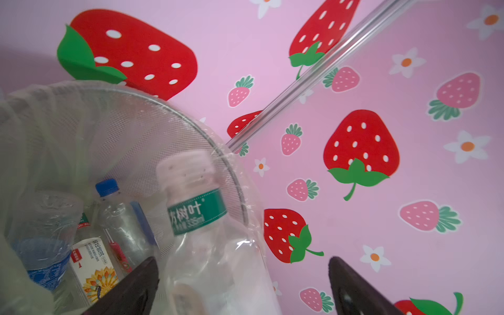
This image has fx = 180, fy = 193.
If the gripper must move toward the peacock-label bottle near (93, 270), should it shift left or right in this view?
left
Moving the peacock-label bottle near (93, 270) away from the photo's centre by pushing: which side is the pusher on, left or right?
right
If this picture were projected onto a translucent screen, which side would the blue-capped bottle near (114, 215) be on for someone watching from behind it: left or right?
right
